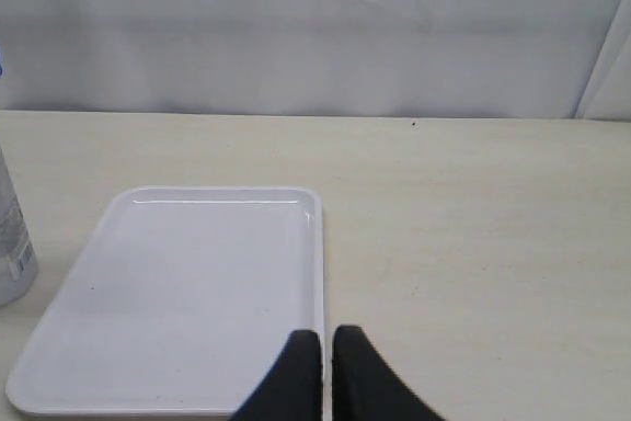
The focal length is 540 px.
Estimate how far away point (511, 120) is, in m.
0.720
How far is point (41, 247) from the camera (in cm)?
47.3
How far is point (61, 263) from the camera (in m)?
0.454
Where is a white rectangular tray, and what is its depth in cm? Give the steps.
Pixel: (180, 302)
Edges: (52, 302), (322, 302)
Span in pixels = 322 - 52 = 270 px
Physical span ≈ 20.2 cm
Depth = focal length · physical span / span in pixels = 540 · 20.2 / 270 = 40.4 cm
